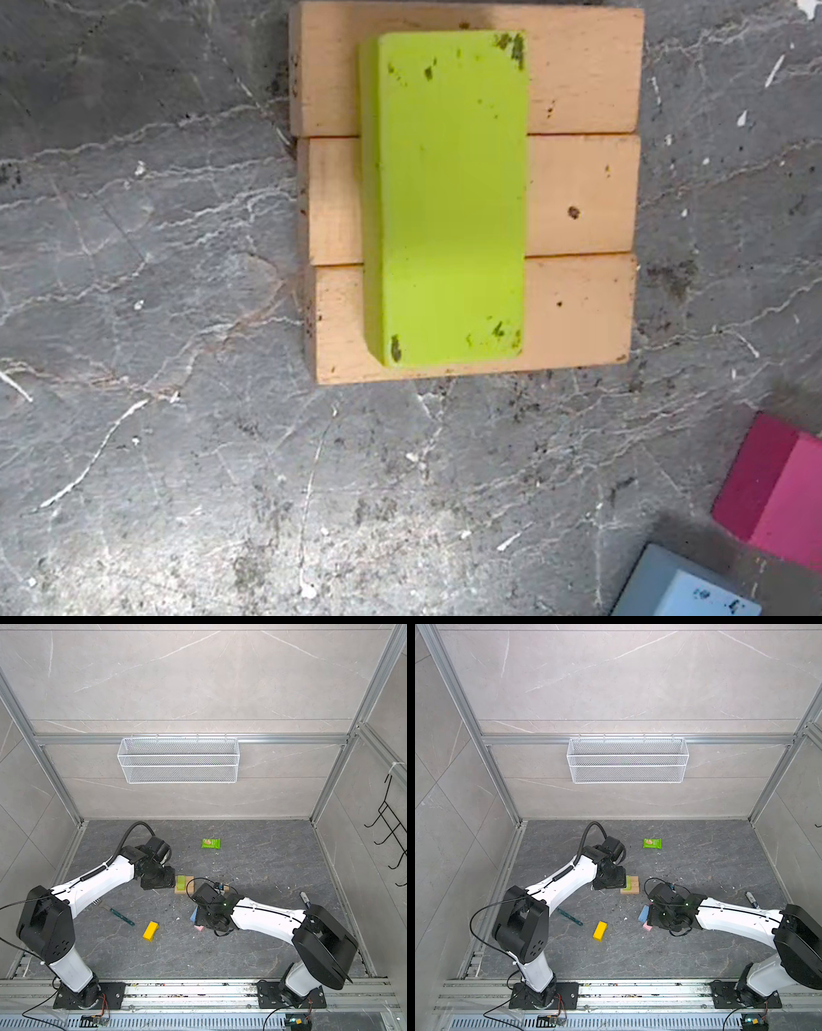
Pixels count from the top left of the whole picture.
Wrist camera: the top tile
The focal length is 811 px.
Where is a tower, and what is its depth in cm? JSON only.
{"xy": [461, 192], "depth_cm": 15.8}
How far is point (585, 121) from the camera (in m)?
0.175
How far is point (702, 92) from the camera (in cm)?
19.5
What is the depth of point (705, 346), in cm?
20.9
